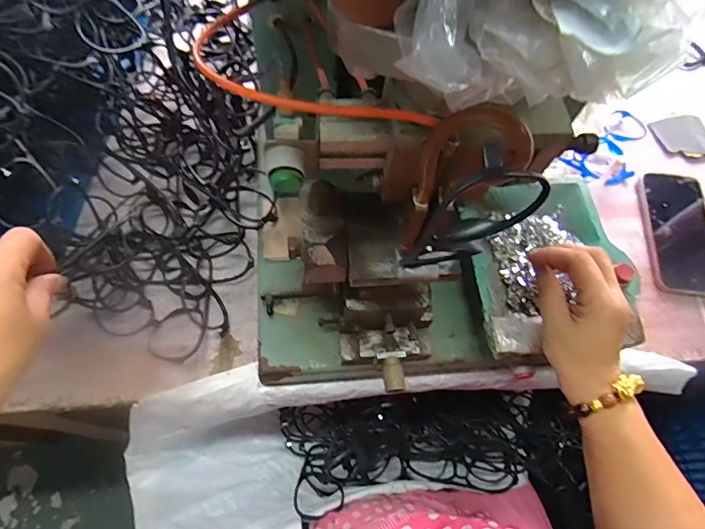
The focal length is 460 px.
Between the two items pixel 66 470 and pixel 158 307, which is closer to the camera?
pixel 158 307

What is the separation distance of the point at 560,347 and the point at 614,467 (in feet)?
0.333

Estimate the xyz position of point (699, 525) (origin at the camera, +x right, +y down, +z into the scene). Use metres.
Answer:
(0.260, 0.195, 0.351)

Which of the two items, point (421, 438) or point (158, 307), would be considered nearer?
point (158, 307)

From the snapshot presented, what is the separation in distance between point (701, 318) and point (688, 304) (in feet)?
0.065

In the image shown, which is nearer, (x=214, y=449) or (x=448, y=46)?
(x=448, y=46)

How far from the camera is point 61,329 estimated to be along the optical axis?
0.453 metres

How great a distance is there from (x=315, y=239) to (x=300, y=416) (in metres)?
0.360

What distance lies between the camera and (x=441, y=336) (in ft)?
1.485

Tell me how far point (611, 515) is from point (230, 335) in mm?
373

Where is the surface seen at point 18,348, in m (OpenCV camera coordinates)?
(-0.205, 0.052, 0.279)

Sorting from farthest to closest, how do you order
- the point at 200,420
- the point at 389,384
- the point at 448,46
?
1. the point at 200,420
2. the point at 389,384
3. the point at 448,46

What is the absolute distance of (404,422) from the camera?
60.7 cm

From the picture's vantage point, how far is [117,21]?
1.433 feet

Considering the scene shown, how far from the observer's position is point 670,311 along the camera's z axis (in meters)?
0.530

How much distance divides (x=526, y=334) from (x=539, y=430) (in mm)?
282

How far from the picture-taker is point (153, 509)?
52.1 centimetres

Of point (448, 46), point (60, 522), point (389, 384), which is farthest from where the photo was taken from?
point (60, 522)

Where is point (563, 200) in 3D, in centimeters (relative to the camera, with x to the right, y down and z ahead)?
(22.8, -6.9, 50.4)

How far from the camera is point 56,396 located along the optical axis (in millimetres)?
437

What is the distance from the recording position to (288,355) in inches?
16.92

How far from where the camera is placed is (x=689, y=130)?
0.645 m

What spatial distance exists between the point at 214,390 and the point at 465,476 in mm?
316
